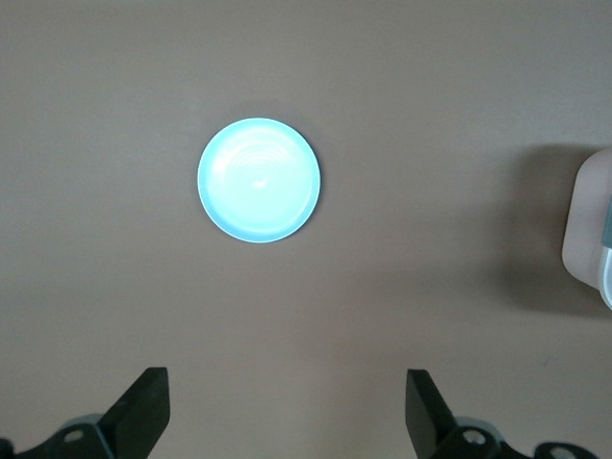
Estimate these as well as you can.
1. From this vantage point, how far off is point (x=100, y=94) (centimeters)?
62.1
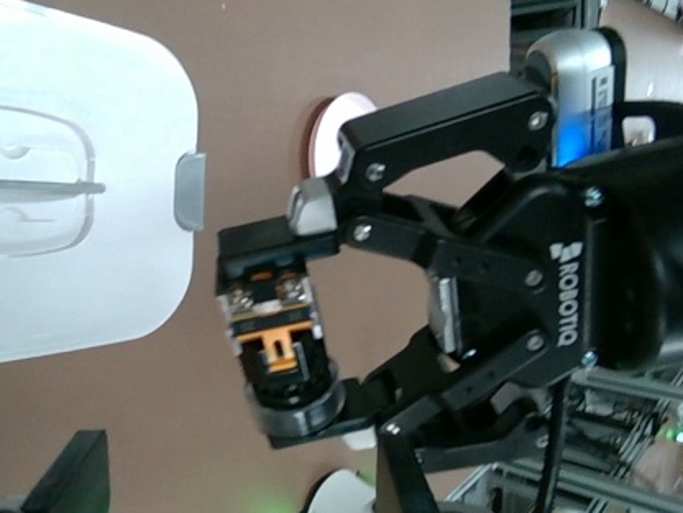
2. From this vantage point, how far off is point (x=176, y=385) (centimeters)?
72.5
